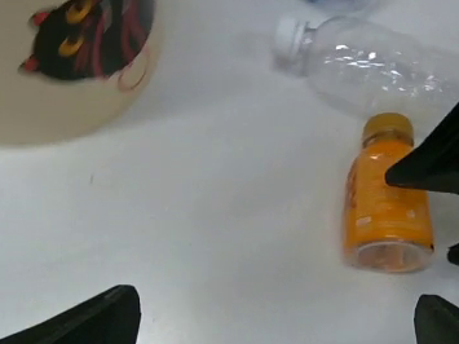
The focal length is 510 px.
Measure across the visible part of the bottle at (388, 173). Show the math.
True size ≈ 12.4 cm
Endpoints: (388, 114), (388, 272)
Size in the image = 272 - 114 = 158 px
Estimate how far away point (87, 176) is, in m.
0.374
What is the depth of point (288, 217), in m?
0.397
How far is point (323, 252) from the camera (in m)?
0.395
